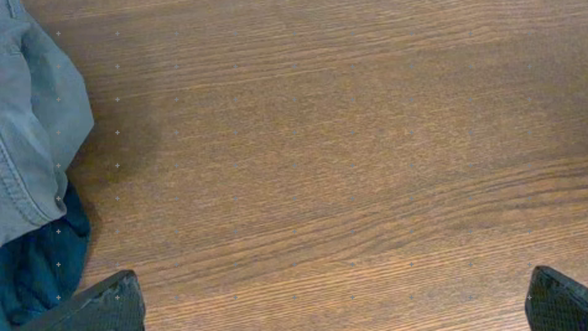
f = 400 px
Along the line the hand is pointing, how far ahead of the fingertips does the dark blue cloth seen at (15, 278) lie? Approx. 13.2 centimeters.
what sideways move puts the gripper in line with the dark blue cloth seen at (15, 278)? About 21.9 centimeters left.
